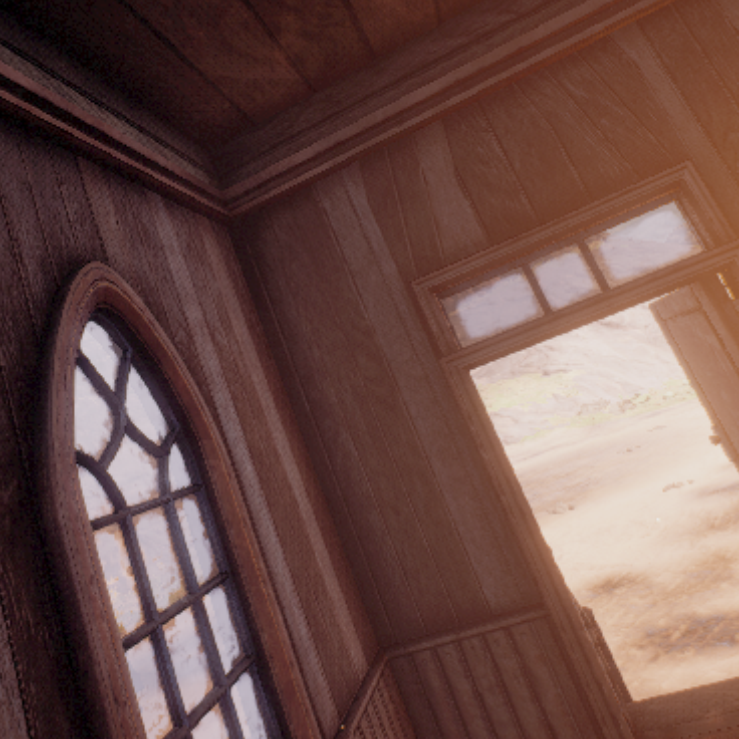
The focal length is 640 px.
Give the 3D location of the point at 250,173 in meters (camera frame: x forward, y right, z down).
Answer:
(4.37, -0.86, -1.41)

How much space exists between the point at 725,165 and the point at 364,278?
84.9 inches

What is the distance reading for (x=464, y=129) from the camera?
410 centimetres

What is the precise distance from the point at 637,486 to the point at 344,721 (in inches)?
499

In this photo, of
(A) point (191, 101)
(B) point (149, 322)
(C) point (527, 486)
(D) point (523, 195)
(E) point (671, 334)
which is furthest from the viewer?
(C) point (527, 486)

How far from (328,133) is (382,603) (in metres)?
3.04

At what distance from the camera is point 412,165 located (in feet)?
13.7

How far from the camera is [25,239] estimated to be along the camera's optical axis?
223cm

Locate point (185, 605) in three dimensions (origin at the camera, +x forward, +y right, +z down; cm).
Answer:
(249, -70, 85)

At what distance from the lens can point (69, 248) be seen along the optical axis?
250 centimetres

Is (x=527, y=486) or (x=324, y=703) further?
(x=527, y=486)

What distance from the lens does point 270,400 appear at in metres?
4.04

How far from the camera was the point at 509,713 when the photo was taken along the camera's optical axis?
13.4 ft

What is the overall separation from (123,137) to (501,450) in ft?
9.14

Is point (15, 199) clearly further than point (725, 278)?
No

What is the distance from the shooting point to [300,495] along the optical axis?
395 centimetres

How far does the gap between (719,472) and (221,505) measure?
41.2 feet

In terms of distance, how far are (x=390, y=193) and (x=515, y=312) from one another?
115 feet

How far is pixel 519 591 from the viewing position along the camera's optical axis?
409 centimetres

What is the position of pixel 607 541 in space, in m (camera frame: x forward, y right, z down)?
(11.81, 3.78, 2.66)

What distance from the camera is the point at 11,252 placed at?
2.14 metres

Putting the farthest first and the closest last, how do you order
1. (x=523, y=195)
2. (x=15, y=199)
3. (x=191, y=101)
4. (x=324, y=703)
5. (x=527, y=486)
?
(x=527, y=486)
(x=523, y=195)
(x=191, y=101)
(x=324, y=703)
(x=15, y=199)

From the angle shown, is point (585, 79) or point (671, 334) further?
point (671, 334)
